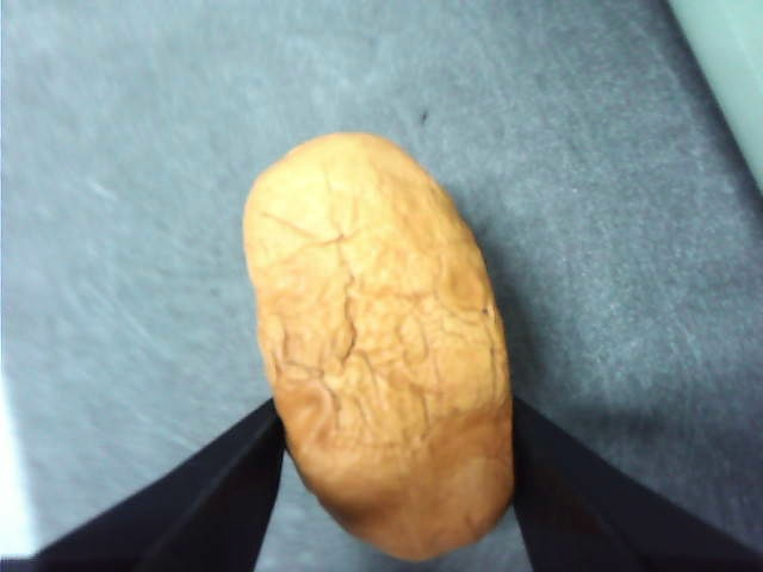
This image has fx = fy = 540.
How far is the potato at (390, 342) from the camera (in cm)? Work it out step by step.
Physical size ≈ 4.7 cm
Edges: (269, 379), (497, 311)
Size in pixels = √((497 − 269)² + (379 − 311)²) = 238 px
Distance from the camera = focal length × physical size ÷ size in pixels = 540 × 4.7 ÷ 238 = 10.7 cm
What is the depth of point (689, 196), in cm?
15.0
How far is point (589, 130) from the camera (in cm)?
15.7
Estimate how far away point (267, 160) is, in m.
0.16
